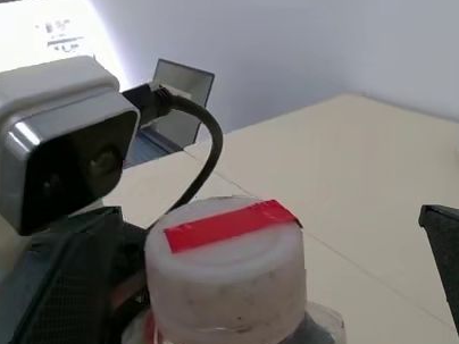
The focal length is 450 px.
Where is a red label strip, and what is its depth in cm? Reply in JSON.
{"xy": [217, 228], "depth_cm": 10.5}
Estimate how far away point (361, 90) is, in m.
0.803
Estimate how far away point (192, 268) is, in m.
0.095
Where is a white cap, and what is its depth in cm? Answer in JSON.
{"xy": [227, 298], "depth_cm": 9.3}
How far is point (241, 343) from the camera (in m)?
0.098
